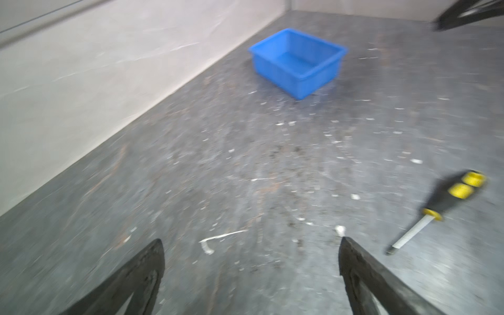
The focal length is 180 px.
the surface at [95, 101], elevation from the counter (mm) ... 80
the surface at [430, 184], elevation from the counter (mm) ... 0
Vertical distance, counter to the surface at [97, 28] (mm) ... 187
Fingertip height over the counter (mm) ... 160
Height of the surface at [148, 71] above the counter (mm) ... 73
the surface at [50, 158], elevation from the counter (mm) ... 35
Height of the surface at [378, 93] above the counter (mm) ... 0
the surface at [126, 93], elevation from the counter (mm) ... 59
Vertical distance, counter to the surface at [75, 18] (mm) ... 212
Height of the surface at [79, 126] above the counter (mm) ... 54
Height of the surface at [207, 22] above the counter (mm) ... 97
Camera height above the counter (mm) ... 263
